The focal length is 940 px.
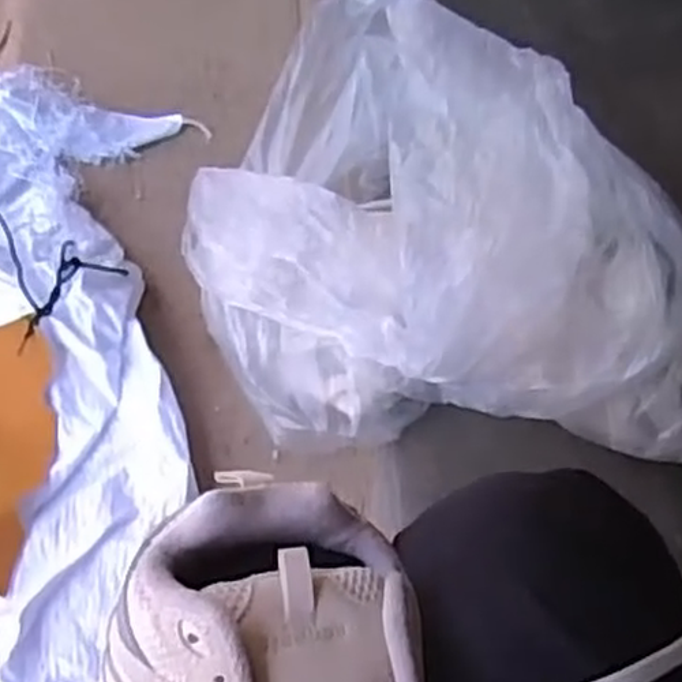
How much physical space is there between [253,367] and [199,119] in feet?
1.233

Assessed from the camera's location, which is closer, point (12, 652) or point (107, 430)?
point (12, 652)

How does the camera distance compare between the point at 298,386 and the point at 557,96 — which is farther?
the point at 298,386

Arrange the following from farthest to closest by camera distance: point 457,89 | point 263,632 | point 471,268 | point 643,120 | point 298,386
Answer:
1. point 643,120
2. point 298,386
3. point 457,89
4. point 471,268
5. point 263,632

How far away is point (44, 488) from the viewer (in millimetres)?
823

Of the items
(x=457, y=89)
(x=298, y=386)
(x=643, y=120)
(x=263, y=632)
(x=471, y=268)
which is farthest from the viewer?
(x=643, y=120)

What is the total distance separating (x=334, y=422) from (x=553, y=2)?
2.095ft

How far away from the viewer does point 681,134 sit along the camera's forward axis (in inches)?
40.45

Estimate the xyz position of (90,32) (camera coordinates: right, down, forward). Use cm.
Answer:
(-29.6, -36.6, 114.1)

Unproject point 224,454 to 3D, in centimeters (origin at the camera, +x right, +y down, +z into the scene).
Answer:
(-10.7, 10.5, 86.6)

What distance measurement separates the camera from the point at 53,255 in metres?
0.892

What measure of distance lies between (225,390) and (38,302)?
185mm

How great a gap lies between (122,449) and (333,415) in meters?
0.194

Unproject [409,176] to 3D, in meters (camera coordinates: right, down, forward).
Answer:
(0.052, -0.122, 0.702)

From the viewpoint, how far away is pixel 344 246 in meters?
0.746

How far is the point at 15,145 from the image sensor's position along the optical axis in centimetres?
101.3

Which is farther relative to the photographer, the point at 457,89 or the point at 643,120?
the point at 643,120

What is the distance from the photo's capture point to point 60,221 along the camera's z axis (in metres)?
0.941

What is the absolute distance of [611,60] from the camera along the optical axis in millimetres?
1081

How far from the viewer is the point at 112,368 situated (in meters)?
0.850

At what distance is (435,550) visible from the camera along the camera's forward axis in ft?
1.298

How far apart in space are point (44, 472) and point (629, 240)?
53.1 centimetres

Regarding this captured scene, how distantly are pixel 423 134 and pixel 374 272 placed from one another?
0.377 ft
